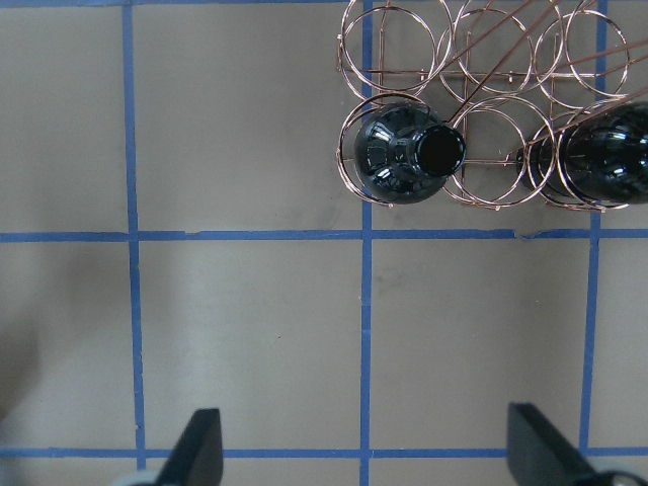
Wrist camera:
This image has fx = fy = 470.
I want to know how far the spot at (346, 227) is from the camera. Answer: 48.9 centimeters.
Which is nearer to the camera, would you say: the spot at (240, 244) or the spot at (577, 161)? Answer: The spot at (577, 161).
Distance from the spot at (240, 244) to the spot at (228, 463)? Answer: 24.1 centimeters.
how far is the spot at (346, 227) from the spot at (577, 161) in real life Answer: 22.1 centimeters.
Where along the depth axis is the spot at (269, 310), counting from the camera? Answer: 49.8 centimeters.
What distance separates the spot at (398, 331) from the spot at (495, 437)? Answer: 15.9 centimeters.
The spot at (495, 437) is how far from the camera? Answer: 50.8 centimeters.
